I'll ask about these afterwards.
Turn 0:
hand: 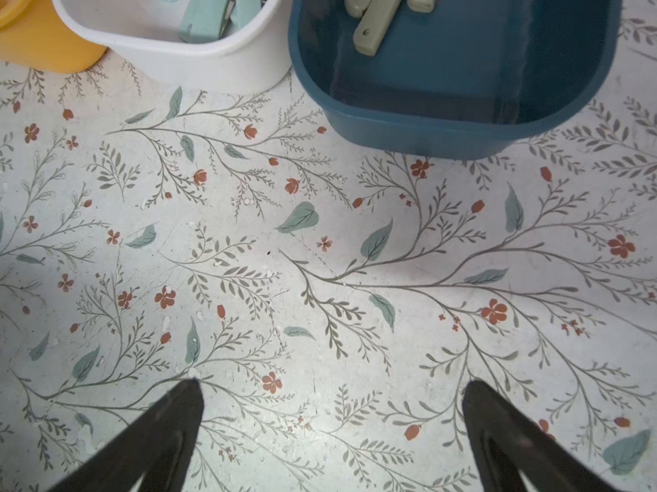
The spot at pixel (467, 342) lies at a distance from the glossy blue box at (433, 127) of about 136 millimeters.
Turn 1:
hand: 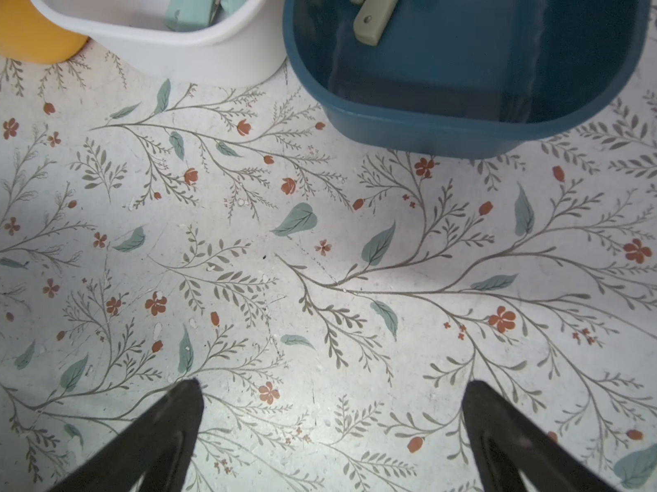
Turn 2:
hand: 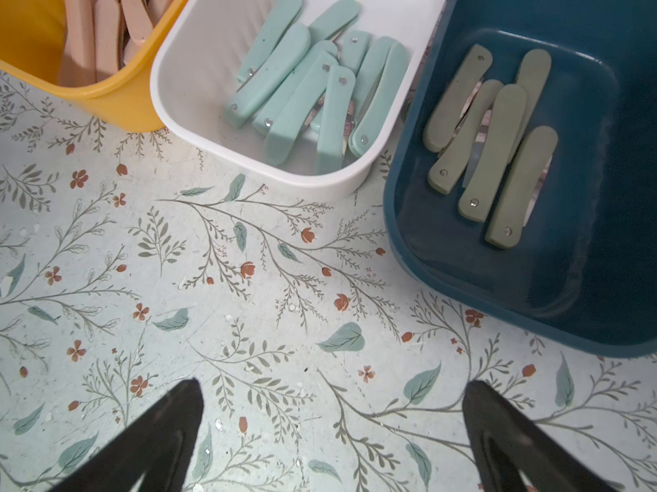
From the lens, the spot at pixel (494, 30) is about 237 millimeters away.
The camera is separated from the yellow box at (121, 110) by 212 millimeters.
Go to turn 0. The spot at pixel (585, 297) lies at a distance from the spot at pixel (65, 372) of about 397 millimeters.
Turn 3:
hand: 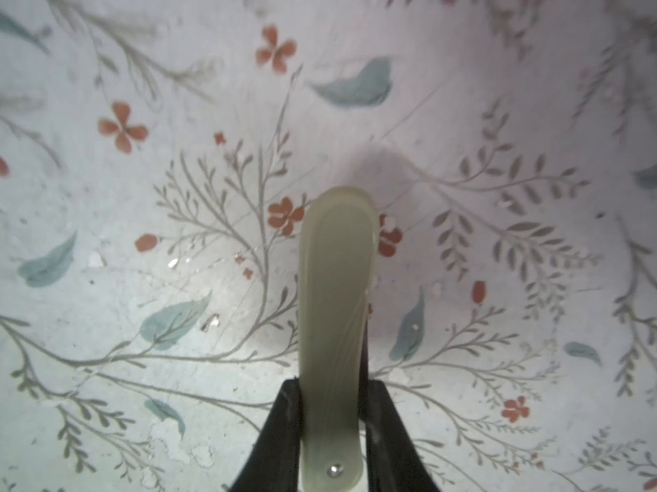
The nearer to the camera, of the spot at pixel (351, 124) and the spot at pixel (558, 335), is the spot at pixel (351, 124).
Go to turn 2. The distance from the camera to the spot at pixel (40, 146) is 259 millimeters.
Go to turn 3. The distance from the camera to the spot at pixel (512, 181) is 106 millimeters.
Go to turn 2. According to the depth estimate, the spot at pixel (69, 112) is 265 millimeters from the camera.
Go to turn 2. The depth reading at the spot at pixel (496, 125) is 210 millimeters.
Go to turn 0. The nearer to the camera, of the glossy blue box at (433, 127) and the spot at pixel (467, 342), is the glossy blue box at (433, 127).
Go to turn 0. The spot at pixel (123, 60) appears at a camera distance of 249 millimeters.
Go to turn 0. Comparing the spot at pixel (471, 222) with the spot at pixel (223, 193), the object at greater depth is the spot at pixel (223, 193).
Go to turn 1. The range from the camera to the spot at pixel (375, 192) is 195 millimeters.
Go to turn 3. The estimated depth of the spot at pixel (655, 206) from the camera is 113 millimeters.
